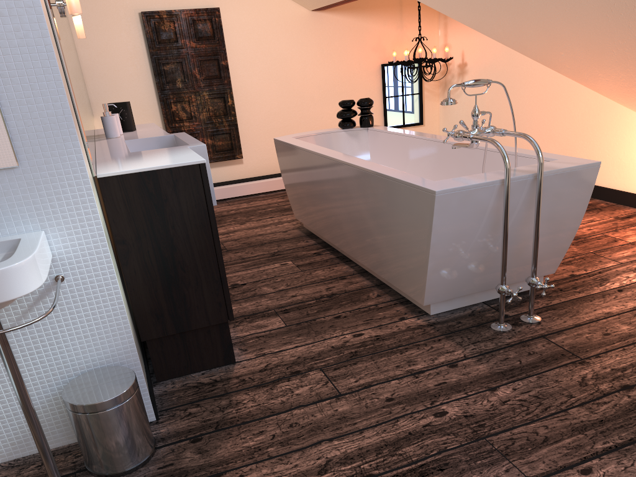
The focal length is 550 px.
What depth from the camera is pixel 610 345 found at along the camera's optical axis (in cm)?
217

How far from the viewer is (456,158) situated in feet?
10.1

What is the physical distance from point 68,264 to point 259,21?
12.9ft

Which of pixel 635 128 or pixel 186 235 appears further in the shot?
pixel 635 128

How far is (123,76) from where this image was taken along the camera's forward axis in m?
4.67

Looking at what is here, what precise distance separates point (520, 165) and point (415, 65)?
3331 millimetres

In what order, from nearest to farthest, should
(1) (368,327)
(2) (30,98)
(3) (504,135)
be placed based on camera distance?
(2) (30,98)
(3) (504,135)
(1) (368,327)

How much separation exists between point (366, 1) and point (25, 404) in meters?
4.89

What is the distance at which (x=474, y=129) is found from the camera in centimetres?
234

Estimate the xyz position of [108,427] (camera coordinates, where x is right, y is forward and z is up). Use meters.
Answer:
(-0.62, 1.63, -0.49)

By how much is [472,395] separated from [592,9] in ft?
6.29

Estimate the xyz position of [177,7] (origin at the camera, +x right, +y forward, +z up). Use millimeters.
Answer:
(-1192, 4663, 2147)

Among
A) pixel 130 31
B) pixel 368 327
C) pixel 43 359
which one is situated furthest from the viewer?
pixel 130 31

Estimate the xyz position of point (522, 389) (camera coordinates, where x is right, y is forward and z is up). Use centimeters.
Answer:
(73, 196, -46)

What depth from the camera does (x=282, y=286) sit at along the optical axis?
3019mm

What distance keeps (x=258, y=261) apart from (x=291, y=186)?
65cm

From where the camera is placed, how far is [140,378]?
1884 millimetres

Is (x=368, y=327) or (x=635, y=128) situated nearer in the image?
(x=368, y=327)

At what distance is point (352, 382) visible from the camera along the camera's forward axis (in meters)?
2.09

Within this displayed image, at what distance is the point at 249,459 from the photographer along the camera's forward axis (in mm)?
1742

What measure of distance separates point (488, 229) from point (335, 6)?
3.36 meters

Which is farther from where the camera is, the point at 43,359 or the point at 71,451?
the point at 71,451

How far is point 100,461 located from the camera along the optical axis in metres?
1.69
